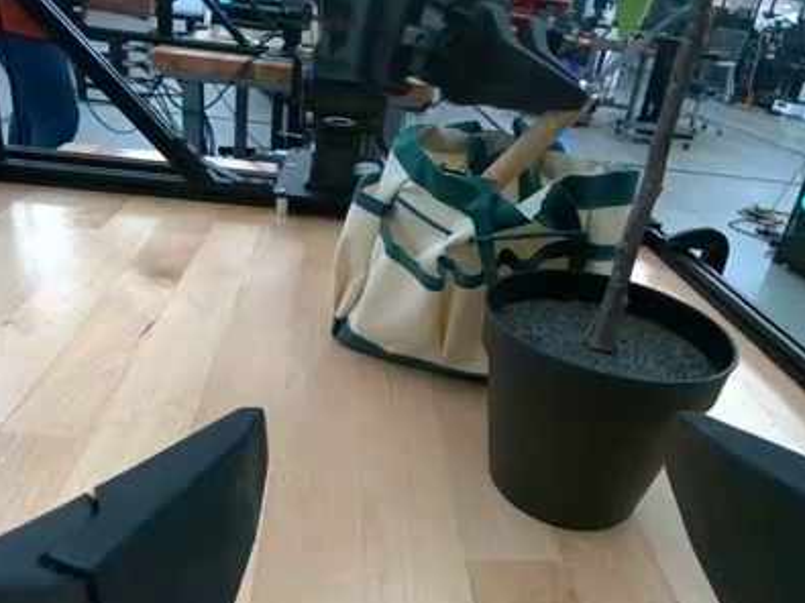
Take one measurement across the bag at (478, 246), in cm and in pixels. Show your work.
True size ≈ 15.5 cm
Endpoints: (443, 372), (509, 137)
Apparent size = √((509 − 443)² + (372 − 137)²) = 244 px
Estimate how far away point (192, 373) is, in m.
0.401
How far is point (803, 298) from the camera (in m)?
2.961
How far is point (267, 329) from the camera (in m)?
0.463
